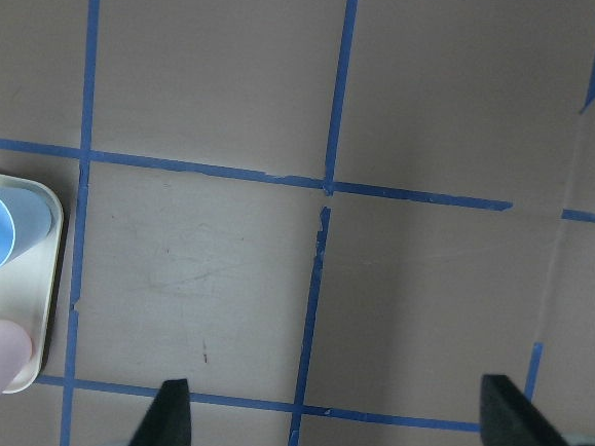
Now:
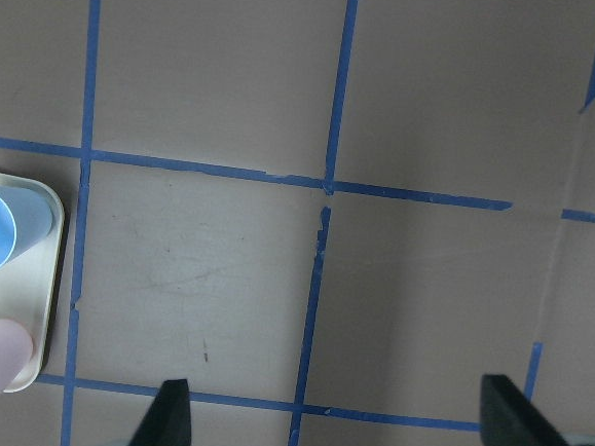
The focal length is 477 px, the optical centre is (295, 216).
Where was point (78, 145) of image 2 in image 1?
[77, 146]
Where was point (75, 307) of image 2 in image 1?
[74, 308]
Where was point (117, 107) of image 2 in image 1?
[116, 107]
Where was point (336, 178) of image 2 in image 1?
[336, 178]
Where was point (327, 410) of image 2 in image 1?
[327, 411]
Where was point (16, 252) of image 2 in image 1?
[15, 253]
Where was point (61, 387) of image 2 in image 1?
[60, 388]
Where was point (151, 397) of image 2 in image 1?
[151, 397]
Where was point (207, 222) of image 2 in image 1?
[206, 223]
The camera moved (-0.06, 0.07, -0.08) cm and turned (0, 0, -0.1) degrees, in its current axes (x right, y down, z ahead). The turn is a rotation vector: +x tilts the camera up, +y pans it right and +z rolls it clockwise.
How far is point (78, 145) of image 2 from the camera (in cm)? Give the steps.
In image 1: (77, 146)
Lens distortion: small
With the camera's turn undone = (77, 146) rotated by (0, 0, 0.1) degrees = (77, 146)
Parallax in x = 77 - 78 = -1 px, too small to triangulate
Depth ~ 46.4 cm
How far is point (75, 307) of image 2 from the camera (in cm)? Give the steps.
In image 1: (74, 308)
Lens distortion: small
With the camera's turn undone = (74, 308) rotated by (0, 0, 0.1) degrees = (74, 308)
Parallax in x = 74 - 75 = -1 px, too small to triangulate
Depth ~ 48.8 cm
